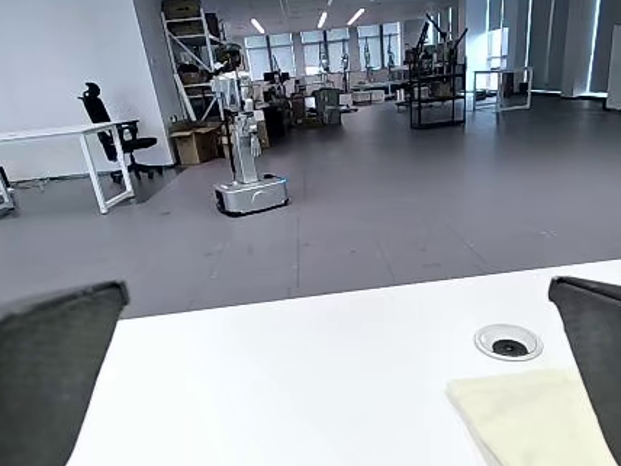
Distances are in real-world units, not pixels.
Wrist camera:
direct distance the point at (524, 388)–the point at (594, 317): 31 cm.
the point at (524, 388) camera depth: 34 cm.
measured depth of the point at (431, 356): 40 cm.
